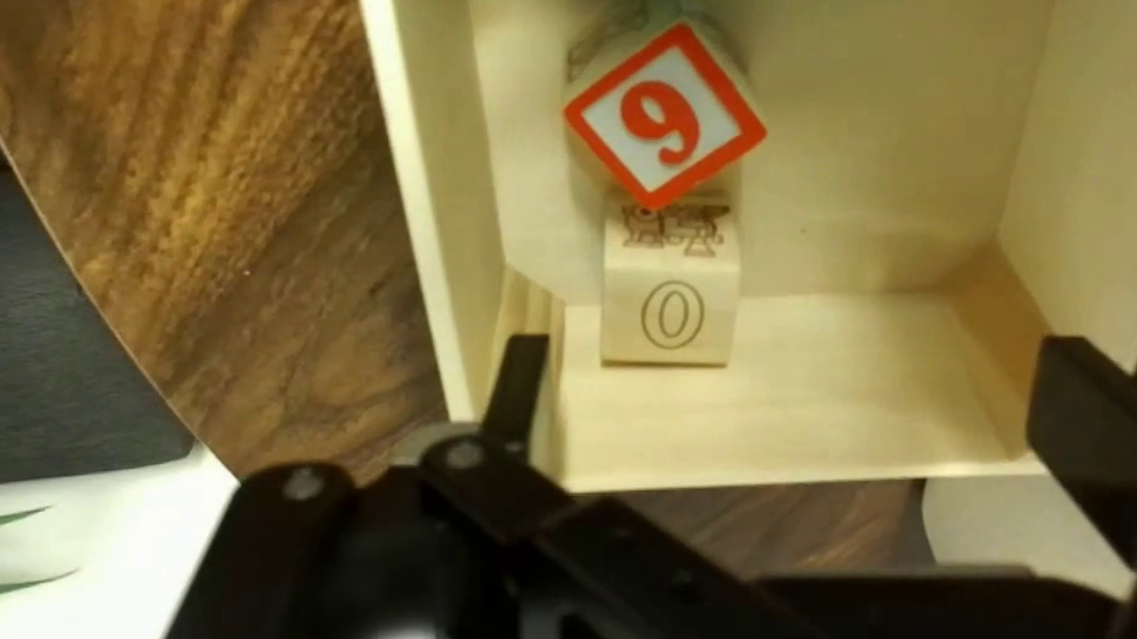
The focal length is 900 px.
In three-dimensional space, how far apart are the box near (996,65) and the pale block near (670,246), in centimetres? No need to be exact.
roughly 8 cm
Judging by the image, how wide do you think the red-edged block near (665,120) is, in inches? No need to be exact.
roughly 1 in
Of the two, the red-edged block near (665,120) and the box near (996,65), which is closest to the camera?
The red-edged block is closer.
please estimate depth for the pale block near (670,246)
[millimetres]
Approximately 200 mm.
